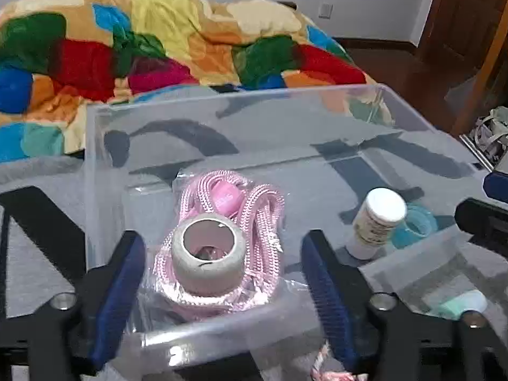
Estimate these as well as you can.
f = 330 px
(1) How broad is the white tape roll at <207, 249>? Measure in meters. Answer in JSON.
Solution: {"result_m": 0.036}
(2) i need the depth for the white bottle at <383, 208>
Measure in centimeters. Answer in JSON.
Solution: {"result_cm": 18.8}
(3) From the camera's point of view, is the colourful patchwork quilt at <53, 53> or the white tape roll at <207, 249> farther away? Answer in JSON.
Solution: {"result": "colourful patchwork quilt"}
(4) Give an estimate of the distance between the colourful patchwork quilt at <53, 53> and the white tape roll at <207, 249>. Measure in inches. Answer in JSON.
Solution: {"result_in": 21.4}
